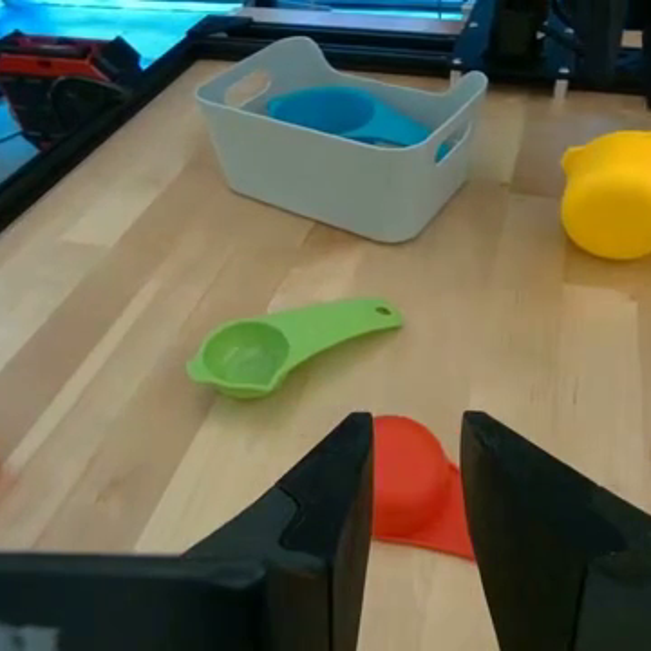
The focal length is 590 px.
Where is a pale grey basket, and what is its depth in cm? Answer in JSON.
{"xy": [367, 188], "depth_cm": 39.9}
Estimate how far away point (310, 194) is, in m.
0.434
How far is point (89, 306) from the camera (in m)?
0.397
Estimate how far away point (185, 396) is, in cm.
34.1
